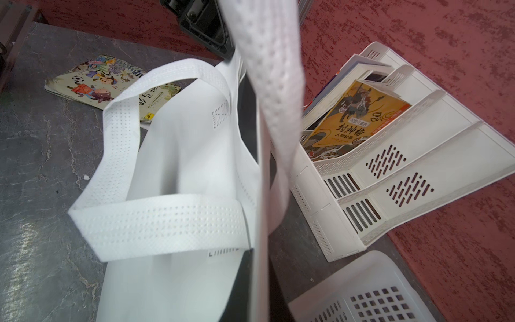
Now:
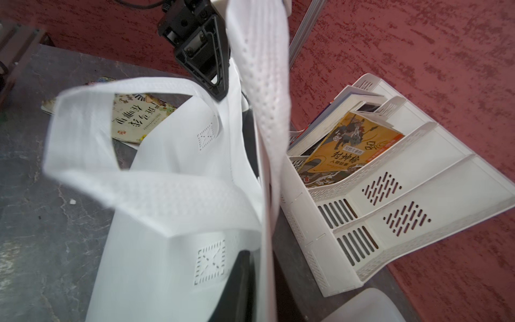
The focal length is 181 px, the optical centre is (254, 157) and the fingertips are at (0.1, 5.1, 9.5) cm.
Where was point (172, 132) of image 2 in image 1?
[181, 112]
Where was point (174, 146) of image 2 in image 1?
[184, 126]
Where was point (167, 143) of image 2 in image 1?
[177, 123]
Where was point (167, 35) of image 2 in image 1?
[169, 4]
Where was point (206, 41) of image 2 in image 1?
[207, 2]
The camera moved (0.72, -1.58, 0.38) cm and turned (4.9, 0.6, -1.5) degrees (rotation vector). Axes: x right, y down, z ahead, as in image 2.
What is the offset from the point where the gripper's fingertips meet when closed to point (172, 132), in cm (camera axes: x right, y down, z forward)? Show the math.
Same point in image 1: (181, 112)
Lens distortion: small, but non-square pixels can throw off triangulation
Depth by eye ≈ 25.6 cm
Right of the camera ≈ -11.6 cm
Down from the camera ≈ -3.3 cm
Offset = (right, down, depth) - fingertips = (-11.6, -3.3, 25.6) - (0.1, 5.1, 9.5) = (-11.7, -8.4, 16.1) cm
Would the fingertips close on that exact spot? no
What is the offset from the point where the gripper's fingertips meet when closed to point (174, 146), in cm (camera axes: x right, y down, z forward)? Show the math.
Same point in image 1: (184, 126)
Lens distortion: small, but non-square pixels can throw off triangulation
Depth by eye ≈ 24.3 cm
Right of the camera = (x - centre x) · depth / focal length = (174 - 254) · 24.3 / 181 = -10.7 cm
Down from the camera = (y - centre y) · depth / focal length = (146 - 157) · 24.3 / 181 = -1.5 cm
Offset = (right, down, depth) - fingertips = (-10.7, -1.5, 24.3) - (0.1, 5.1, 9.5) = (-10.8, -6.6, 14.8) cm
Would the fingertips close on that exact spot? no
